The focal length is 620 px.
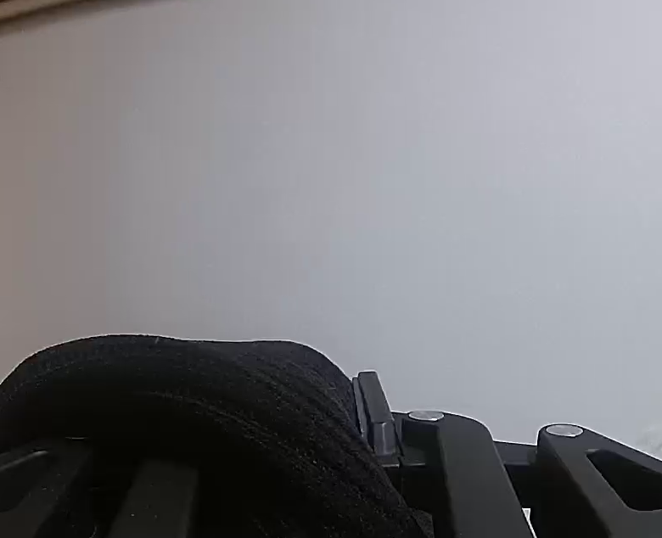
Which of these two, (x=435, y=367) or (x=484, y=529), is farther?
(x=435, y=367)

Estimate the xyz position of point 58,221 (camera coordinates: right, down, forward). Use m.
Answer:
(-0.603, -0.100, 1.335)

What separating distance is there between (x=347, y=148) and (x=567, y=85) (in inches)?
21.51

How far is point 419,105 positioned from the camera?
1370mm

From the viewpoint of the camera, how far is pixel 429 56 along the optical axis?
1.38 metres

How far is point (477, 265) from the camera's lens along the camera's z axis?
1.34 metres

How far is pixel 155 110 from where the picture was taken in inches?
53.37

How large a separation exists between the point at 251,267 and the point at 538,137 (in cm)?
69.7

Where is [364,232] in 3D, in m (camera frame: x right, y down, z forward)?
(0.070, -0.075, 1.340)

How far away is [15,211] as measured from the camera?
1.34m

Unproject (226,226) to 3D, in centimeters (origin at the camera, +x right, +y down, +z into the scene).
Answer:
(-22.0, -8.9, 133.4)

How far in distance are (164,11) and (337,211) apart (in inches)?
24.62

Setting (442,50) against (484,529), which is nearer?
(484,529)

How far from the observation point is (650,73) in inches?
55.02

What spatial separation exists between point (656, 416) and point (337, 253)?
2.755ft

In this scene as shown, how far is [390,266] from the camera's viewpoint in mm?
1336

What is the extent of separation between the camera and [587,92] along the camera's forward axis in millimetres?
1388

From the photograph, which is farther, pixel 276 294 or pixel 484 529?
pixel 276 294

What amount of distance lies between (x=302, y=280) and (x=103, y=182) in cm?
48.8

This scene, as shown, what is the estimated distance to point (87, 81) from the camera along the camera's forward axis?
4.465 feet

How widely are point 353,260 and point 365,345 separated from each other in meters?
0.18
